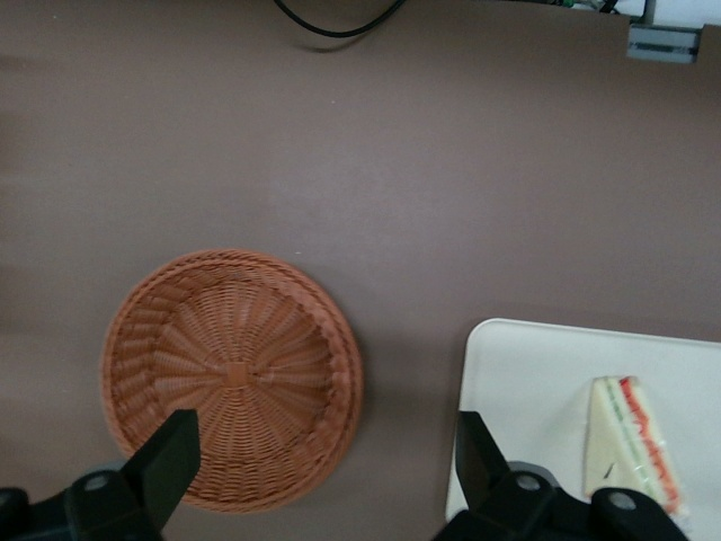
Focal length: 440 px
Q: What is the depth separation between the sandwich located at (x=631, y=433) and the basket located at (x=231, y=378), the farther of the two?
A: The basket located at (x=231, y=378) is 6.8 cm farther back.
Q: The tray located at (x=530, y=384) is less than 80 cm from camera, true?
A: Yes.
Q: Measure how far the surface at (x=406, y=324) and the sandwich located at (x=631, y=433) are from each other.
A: Straight line: 25.8 cm.
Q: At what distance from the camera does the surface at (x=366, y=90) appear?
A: About 51.0 cm from the camera.
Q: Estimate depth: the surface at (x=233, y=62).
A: It's about 51.9 cm away.
